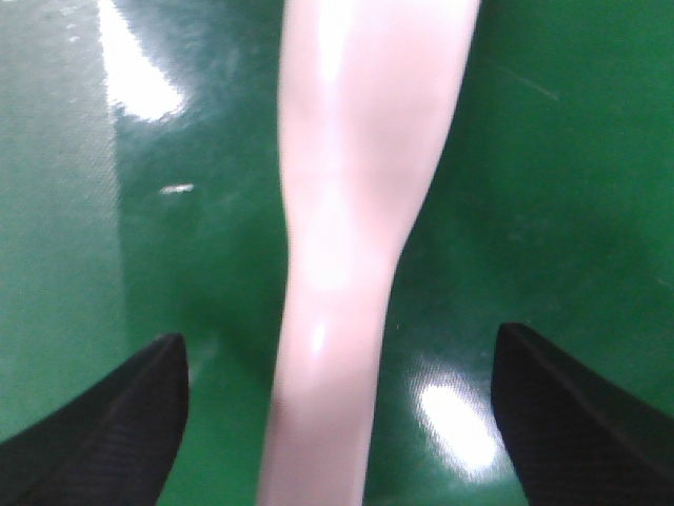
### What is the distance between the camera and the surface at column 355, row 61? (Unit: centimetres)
11.3

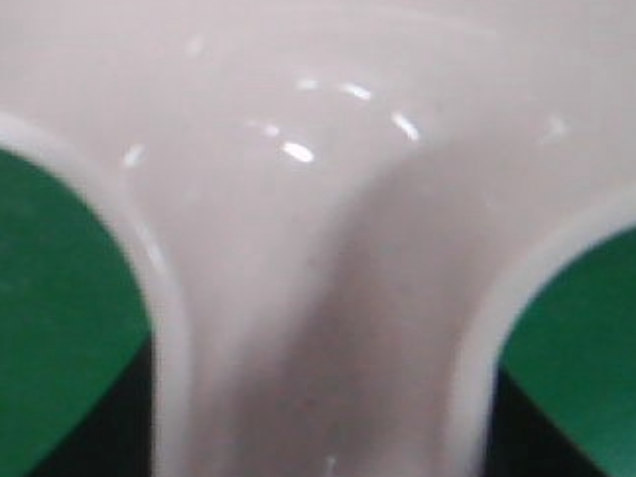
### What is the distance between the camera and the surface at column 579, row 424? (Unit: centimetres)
22.7

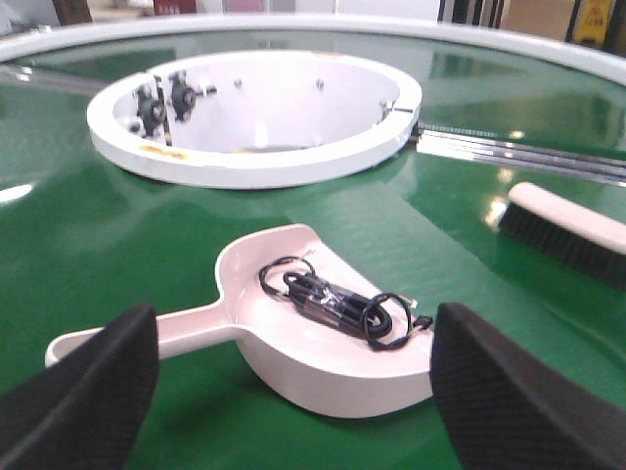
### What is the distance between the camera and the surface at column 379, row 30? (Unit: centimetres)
156.2

